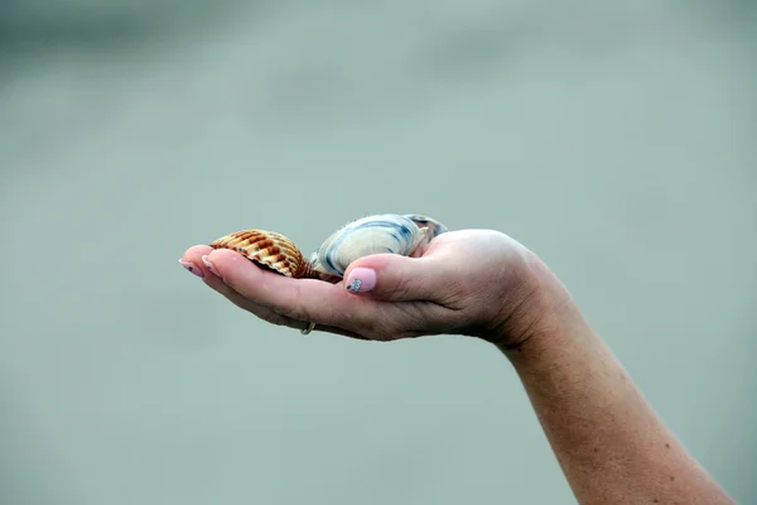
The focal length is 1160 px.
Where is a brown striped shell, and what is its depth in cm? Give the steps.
Position in the image: (268, 251)
Opposite edges: (222, 236), (316, 275)
Size in pixels = √((316 − 222)² + (275 − 236)²) = 102 px
Actual size ≈ 4.8 cm
Depth = focal length × actual size / size in pixels = 1160 × 4.8 / 102 = 54.6 cm
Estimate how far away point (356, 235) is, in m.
0.536
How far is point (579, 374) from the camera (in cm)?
52.9
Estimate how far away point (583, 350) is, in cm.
53.5
